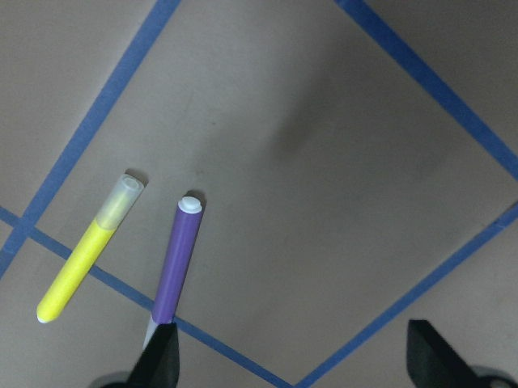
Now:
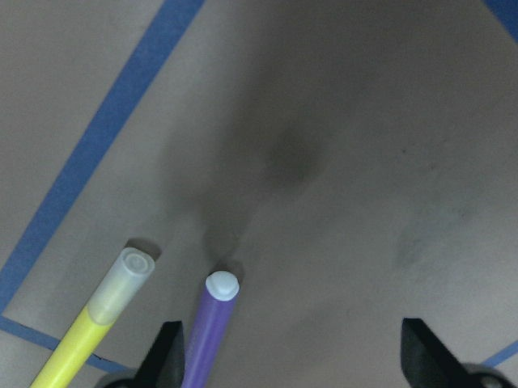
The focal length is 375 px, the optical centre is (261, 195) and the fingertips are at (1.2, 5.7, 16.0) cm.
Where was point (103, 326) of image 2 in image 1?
[107, 230]
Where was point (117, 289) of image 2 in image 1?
[118, 201]
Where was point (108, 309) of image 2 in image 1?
[111, 217]
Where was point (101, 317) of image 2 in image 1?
[106, 223]
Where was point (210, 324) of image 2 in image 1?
[182, 232]
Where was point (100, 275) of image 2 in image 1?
[107, 196]
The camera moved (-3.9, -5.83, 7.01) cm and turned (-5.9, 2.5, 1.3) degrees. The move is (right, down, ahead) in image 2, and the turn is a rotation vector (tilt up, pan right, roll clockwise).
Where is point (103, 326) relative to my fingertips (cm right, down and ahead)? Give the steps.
Same point in image 1: (107, 230)
Lens distortion: small
With the camera's turn undone = (107, 230) rotated by (5.9, -2.5, -1.3) degrees = (89, 195)
Disparity in y = 195 − 326 = -131 px
Pixels from centre = 195 − 195 = 0 px
Depth = (focal length × move down − pixels from centre × move ahead) ÷ disparity = (375 × (-5.83) − 0 × 7.01) ÷ (-131) = (-2186.25 − 0) ÷ (-131) = -2186.25 ÷ (-131) = 16.7 cm
Right of the camera = (x − centre x) × depth ÷ focal length = (103 − 261) × 16.7 ÷ 375 = -7.0 cm
Down from the camera = (y − centre y) × depth ÷ focal length = (326 − 195) × 16.7 ÷ 375 = 5.8 cm
Offset = (right, down, depth) − fingertips = (-7.0, 5.8, 16.7) − (1.2, 5.7, 16.0) = (-8.2, 0.1, 0.7) cm
Between the fingers? no
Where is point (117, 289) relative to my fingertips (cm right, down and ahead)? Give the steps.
Same point in image 1: (118, 201)
Lens distortion: small
With the camera's turn undone = (118, 201) rotated by (5.9, -2.5, -1.3) degrees = (98, 166)
Disparity in y = 166 − 289 = -123 px
Pixels from centre = 166 − 195 = -29 px
Depth = (focal length × move down − pixels from centre × move ahead) ÷ disparity = (375 × (-5.83) − (-29) × 7.01) ÷ (-123) = (-2186.25 − (-203.29)) ÷ (-123) = -1982.96 ÷ (-123) = 16.1 cm
Right of the camera = (x − centre x) × depth ÷ focal length = (117 − 261) × 16.1 ÷ 375 = -6.2 cm
Down from the camera = (y − centre y) × depth ÷ focal length = (289 − 195) × 16.1 ÷ 375 = 4.0 cm
Offset = (right, down, depth) − fingertips = (-6.2, 4.0, 16.1) − (1.2, 5.7, 16.0) = (-7.4, -1.7, 0.1) cm
Between the fingers? no
